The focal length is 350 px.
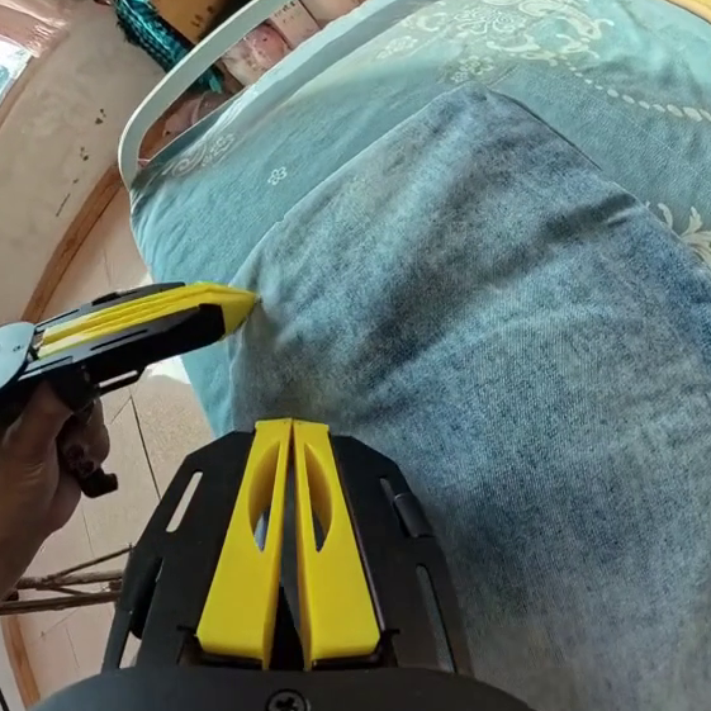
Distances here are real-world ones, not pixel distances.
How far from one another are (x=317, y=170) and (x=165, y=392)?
4.291 feet

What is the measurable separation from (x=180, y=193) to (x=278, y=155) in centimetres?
18.0

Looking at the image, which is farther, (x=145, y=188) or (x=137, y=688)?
(x=145, y=188)

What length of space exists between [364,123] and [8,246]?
3.464 metres

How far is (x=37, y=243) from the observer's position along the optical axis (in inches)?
89.72

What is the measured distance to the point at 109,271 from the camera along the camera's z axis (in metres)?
1.933

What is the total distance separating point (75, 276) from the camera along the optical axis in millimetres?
2307

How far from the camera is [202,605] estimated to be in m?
0.051

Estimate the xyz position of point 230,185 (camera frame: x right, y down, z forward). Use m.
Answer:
(-0.154, -0.231, 0.432)

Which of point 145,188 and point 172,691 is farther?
point 145,188

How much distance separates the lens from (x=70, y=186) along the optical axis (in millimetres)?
2186

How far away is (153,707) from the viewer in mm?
28

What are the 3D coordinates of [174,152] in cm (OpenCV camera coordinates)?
(-29.7, -37.9, 53.8)

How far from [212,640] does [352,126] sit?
0.464 metres

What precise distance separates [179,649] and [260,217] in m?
0.414

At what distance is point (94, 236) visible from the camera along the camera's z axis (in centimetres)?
232.4

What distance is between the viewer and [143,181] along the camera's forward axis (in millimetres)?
526

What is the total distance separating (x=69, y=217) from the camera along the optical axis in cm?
235.4

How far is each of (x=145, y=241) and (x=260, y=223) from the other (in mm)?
243

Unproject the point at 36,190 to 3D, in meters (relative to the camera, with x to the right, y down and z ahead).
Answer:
(-2.416, -1.516, 1.985)
